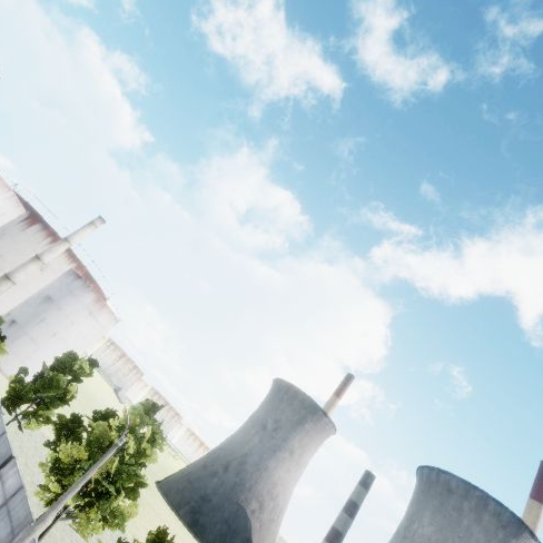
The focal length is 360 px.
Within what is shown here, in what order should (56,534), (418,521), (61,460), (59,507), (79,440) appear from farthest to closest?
(418,521)
(56,534)
(79,440)
(61,460)
(59,507)

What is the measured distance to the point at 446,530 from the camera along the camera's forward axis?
72.6 m

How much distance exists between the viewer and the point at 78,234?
186 feet

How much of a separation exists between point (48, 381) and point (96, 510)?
12950mm

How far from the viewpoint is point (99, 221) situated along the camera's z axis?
2302 inches

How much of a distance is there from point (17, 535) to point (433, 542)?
80.5m

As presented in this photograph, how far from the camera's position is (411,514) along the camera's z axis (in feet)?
261

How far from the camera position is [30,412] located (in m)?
29.1

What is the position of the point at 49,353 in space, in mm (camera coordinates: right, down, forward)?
(-35446, 12837, 56008)

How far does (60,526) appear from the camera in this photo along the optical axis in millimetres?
29912

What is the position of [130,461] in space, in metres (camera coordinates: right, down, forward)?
(-8.22, 10.91, 20.77)

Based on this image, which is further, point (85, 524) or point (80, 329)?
point (80, 329)

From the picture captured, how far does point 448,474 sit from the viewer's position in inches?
3099

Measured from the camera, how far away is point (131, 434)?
21.6m

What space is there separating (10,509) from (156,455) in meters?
7.31

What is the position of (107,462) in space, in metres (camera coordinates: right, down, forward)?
(-9.31, 10.67, 20.16)

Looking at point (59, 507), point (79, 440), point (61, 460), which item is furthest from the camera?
point (79, 440)

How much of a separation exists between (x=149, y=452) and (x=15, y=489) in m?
6.95

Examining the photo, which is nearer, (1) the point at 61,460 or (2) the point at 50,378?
(1) the point at 61,460

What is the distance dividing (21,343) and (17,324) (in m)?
3.19

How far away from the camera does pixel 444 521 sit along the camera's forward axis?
73.8 metres

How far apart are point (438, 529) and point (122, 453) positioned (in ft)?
254
